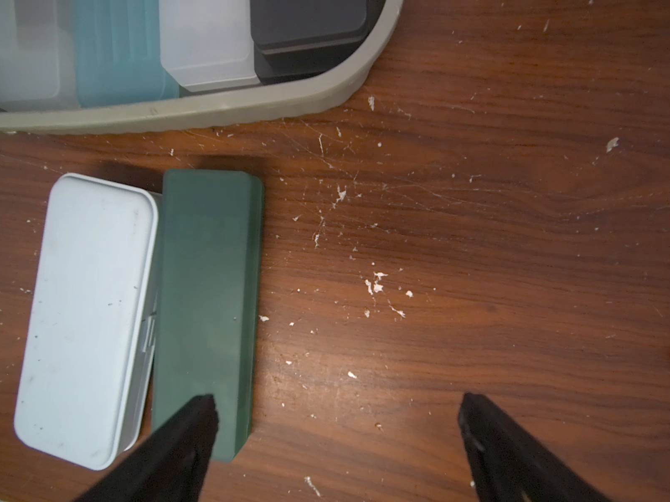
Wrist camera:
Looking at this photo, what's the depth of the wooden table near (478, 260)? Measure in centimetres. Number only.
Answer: 21.1
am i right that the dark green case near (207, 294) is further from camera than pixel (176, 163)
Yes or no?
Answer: no
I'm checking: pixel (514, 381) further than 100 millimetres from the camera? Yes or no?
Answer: yes
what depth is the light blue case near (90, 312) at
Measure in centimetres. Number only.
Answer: 20.4
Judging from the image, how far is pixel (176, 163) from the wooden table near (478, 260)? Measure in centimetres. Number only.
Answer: 25.0
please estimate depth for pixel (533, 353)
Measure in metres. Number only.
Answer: 0.208
